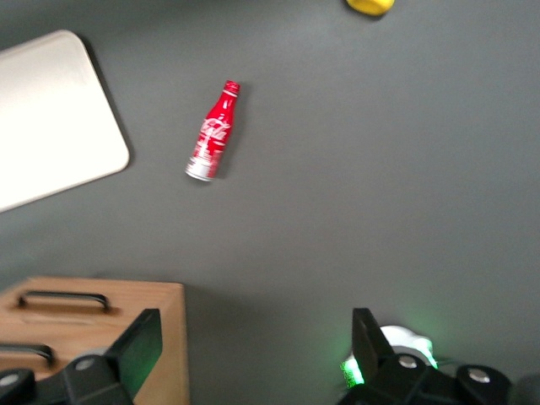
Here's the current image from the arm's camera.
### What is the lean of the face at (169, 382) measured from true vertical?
1 degree

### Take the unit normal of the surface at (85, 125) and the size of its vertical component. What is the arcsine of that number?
90 degrees

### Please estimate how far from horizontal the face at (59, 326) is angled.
89 degrees

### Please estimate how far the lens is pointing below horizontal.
78 degrees

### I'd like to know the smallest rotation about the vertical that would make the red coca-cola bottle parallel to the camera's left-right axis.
67 degrees

